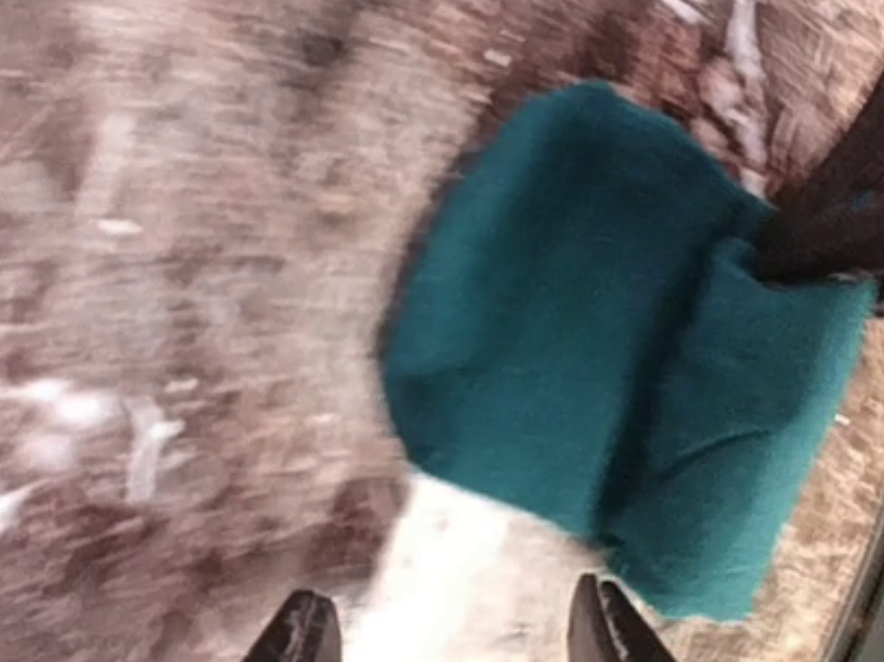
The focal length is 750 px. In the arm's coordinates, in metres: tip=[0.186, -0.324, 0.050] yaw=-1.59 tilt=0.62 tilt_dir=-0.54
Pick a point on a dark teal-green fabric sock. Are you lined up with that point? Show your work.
Dark teal-green fabric sock: pixel (594, 367)
Where the gripper would land if lowered straight down: (377, 533)
Error right in the picture ≈ 0.040 m
Error up in the picture ≈ 0.029 m
Picture right, in the arm's axes = (cos(yaw), sin(yaw)) = (cos(-1.59), sin(-1.59)) = (-0.019, -1.000)
Picture up, in the arm's axes = (-sin(yaw), cos(yaw)) = (1.000, -0.019)
Move = error right × picture right + error up × picture up = 0.040 × (-0.019, -1.000) + 0.029 × (1.000, -0.019) = (0.028, -0.041) m
Goal = tip + move = (0.186, -0.324) + (0.028, -0.041) = (0.214, -0.365) m
Length of the move = √(0.028² + (-0.041)²) = 0.050 m
Lined up (within 0.02 m)? 0.050 ≥ 0.02, so no
